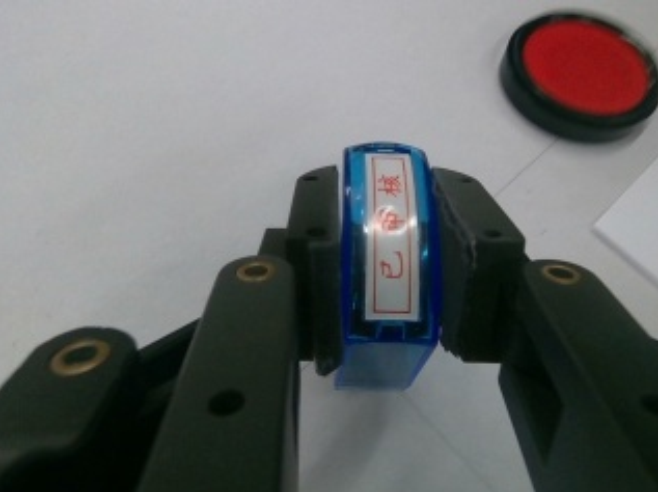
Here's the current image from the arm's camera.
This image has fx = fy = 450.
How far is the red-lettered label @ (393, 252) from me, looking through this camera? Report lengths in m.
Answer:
approximately 0.097 m
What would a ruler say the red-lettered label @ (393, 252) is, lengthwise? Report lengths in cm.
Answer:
approximately 3.9 cm
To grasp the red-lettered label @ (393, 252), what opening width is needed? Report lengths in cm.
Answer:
approximately 1.1 cm
